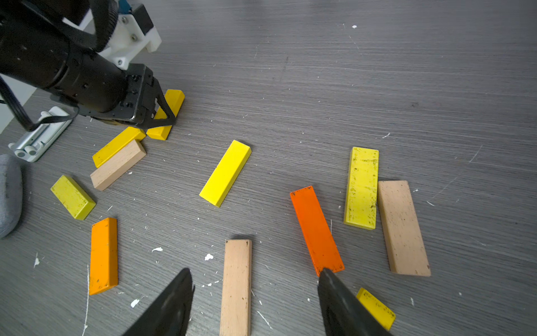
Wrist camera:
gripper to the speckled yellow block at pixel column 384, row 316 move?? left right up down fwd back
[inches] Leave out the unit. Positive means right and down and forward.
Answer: 4.5, 3.9, 1.4
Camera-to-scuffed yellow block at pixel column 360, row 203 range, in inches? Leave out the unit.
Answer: 8.2
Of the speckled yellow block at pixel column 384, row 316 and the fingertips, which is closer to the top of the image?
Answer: the fingertips
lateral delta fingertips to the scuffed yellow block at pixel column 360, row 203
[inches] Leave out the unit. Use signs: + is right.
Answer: 4.4
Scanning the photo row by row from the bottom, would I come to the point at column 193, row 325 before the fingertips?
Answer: yes
